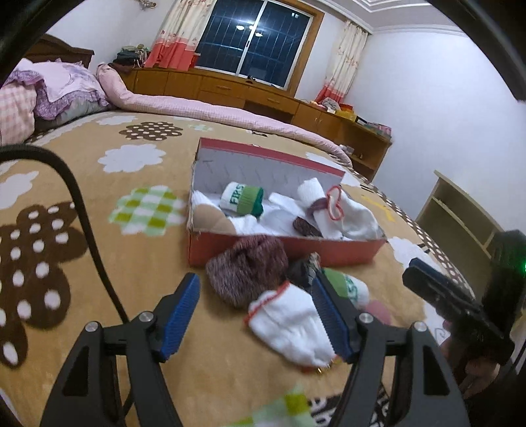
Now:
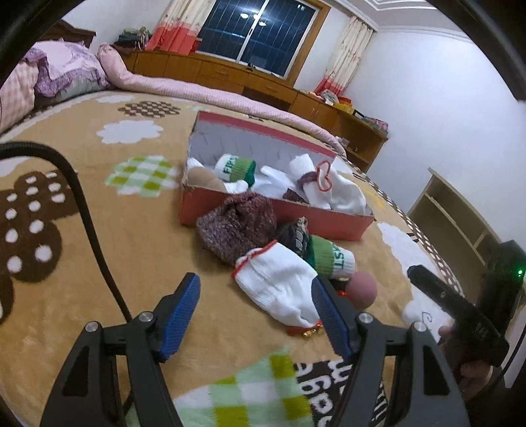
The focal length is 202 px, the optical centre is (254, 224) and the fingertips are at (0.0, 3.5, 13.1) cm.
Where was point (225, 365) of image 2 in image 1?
[241, 407]
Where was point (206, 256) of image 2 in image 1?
[218, 300]
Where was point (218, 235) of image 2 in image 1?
[229, 283]
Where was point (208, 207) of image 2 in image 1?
[217, 250]
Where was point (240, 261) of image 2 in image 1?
[253, 308]
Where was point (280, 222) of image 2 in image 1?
[292, 259]
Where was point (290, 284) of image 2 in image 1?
[304, 326]
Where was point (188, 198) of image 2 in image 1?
[195, 242]
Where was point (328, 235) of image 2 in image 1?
[340, 263]
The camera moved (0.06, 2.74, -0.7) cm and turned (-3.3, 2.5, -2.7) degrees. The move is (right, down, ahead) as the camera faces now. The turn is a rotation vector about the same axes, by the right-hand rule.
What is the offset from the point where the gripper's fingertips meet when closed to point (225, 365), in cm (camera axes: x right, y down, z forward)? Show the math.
Match in image 1: (241, 407)
Lens distortion: too large to triangulate
Depth ≈ 11.2 cm
Right of the camera ≈ -2.0 cm
Down from the camera ≈ 9.6 cm
Offset = (right, down, depth) − fingertips = (-2.0, 9.6, 11.2) − (0.0, 3.5, 13.1) = (-2.0, 6.1, -1.9) cm
Between the fingers? no
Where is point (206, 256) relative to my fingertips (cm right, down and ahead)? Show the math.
Match in image 1: (218, 300)
Lens distortion: too large to triangulate
Depth ≈ 18.1 cm
Right of the camera = (x − centre x) × depth / focal length = (206 − 254) × 18.1 / 202 = -4.3 cm
Down from the camera = (y − centre y) × depth / focal length = (256 − 224) × 18.1 / 202 = 2.9 cm
Offset = (right, down, depth) − fingertips = (-4.3, 2.9, 18.1) − (0.0, 3.5, 13.1) = (-4.3, -0.6, 5.0) cm
Between the fingers? no
